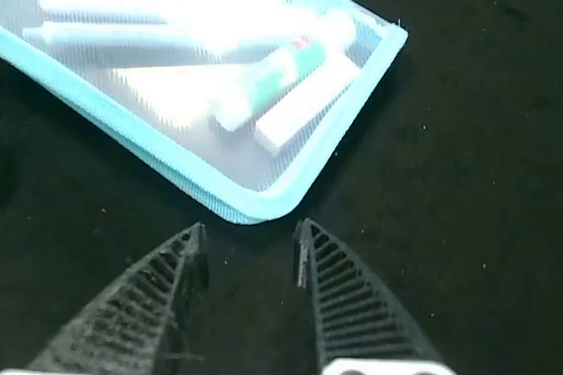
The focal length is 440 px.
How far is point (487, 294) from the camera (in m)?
0.205
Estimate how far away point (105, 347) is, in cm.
8.9
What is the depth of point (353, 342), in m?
0.093
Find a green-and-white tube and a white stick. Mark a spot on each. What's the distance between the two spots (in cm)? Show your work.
Green-and-white tube: pixel (272, 78), depth ~ 23.3 cm
White stick: pixel (307, 102), depth ~ 22.9 cm
Gap in the image plane ~ 2.3 cm
Depth gap = 23.3 - 22.9 = 0.4 cm
Total distance = sqrt(gap in the image plane**2 + depth gap**2) = sqrt(2.3**2 + 0.4**2) = 2.3 cm
